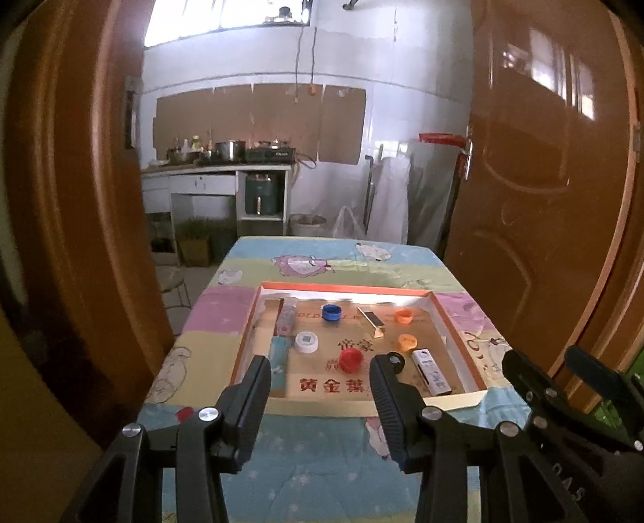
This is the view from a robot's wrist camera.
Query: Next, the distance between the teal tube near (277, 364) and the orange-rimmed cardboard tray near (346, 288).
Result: approx. 18.6 cm
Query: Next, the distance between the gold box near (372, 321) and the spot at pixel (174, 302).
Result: approx. 144.6 cm
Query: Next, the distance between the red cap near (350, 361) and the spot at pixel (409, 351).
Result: approx. 9.1 cm
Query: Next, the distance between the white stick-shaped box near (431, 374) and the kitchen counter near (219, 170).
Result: approx. 166.1 cm
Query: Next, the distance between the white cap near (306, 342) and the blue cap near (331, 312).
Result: approx. 9.4 cm
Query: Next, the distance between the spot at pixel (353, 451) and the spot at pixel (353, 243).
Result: approx. 55.2 cm
